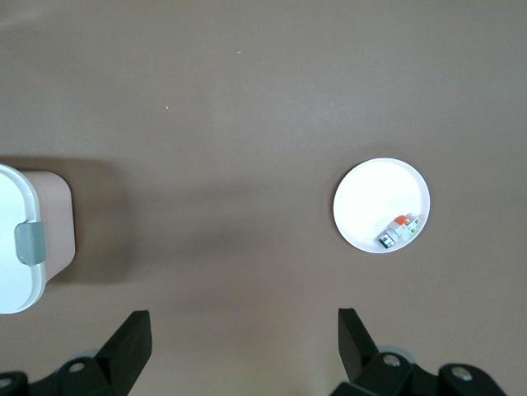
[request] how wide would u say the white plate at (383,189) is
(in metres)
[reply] 0.186 metres
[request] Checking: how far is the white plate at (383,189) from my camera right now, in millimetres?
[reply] 615 millimetres
